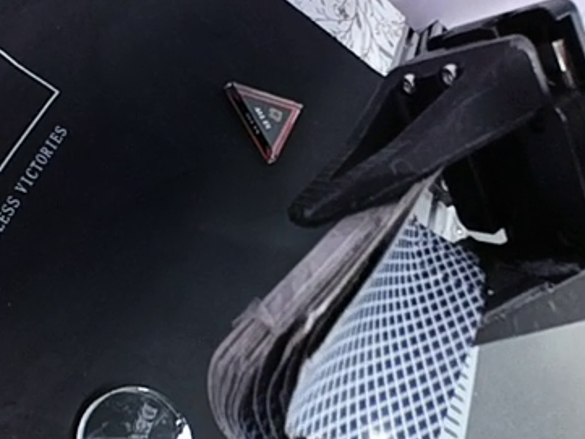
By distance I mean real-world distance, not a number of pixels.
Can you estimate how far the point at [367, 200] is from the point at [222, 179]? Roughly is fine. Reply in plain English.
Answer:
Looks like 10 in.
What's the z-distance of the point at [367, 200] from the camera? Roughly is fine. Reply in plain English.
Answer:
Roughly 6 in from the viewpoint.
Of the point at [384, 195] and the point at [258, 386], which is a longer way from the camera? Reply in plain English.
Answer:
Probably the point at [384, 195].
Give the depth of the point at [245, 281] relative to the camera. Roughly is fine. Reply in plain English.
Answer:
The point at [245, 281] sits about 14 in away.
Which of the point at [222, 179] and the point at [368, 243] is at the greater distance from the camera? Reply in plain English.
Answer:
My answer is the point at [222, 179].
